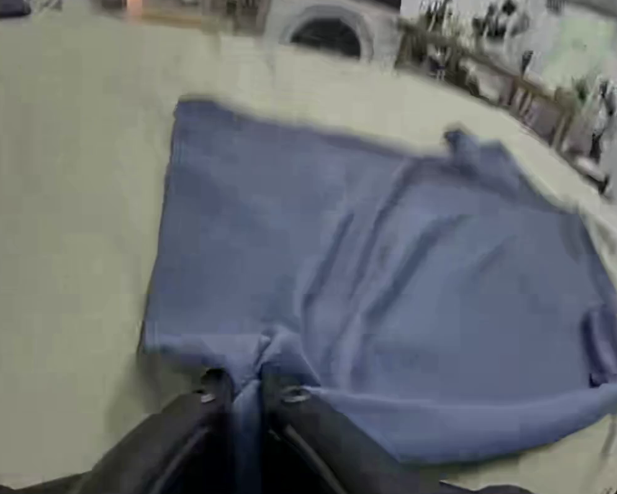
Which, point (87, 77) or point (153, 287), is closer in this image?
point (153, 287)

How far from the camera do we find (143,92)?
16.61 inches

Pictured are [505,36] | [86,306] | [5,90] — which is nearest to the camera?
[86,306]

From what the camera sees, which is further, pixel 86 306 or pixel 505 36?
pixel 505 36

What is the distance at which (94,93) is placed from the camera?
1.246 feet

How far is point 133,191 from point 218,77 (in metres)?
0.365

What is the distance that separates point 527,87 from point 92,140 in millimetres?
2248

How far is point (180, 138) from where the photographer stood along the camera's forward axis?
350 millimetres

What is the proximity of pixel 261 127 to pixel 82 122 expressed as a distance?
0.707ft

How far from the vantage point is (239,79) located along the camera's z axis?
0.576 m

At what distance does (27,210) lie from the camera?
0.219 metres

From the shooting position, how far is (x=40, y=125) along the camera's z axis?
295mm

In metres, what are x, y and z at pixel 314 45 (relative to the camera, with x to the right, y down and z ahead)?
(0.058, -0.924, 1.470)

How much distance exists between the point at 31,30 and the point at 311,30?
3.958ft

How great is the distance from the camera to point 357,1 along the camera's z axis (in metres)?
1.321

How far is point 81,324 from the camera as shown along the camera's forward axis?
0.191 m

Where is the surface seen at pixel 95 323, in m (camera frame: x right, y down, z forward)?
(-0.134, 0.052, 0.196)

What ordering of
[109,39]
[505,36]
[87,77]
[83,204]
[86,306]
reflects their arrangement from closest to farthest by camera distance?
[86,306] < [83,204] < [87,77] < [109,39] < [505,36]

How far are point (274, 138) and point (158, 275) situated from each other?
0.233m

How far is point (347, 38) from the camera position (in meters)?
1.458

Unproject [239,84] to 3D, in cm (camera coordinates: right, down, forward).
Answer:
(-11.3, -28.2, 56.0)

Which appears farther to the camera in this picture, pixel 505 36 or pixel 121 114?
pixel 505 36

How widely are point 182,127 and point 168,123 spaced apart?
33mm
